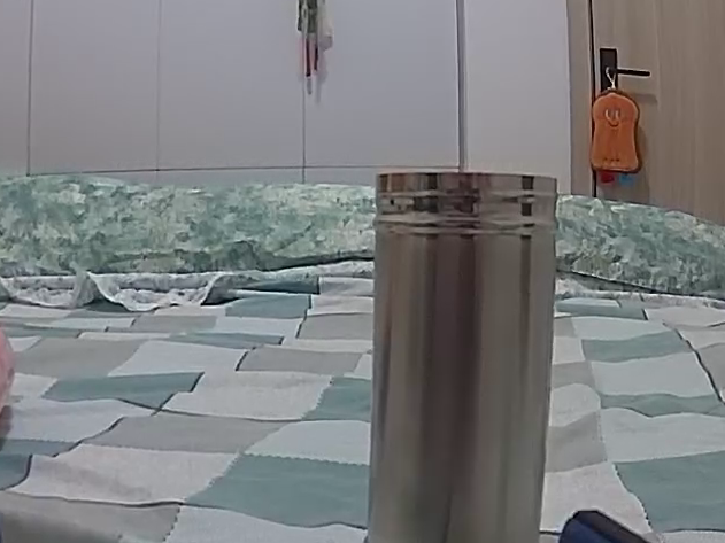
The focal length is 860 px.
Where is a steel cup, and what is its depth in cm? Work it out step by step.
Pixel: (459, 375)
Edges: (373, 382), (551, 386)
Apparent size = √((551 − 373)² + (386 − 382)²) = 178 px
Actual size ≈ 5.9 cm
Depth = focal length × actual size ÷ apparent size = 860 × 5.9 ÷ 178 = 28.5 cm
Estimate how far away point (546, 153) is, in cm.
223.0
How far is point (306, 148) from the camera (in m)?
2.35
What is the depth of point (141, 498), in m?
0.38
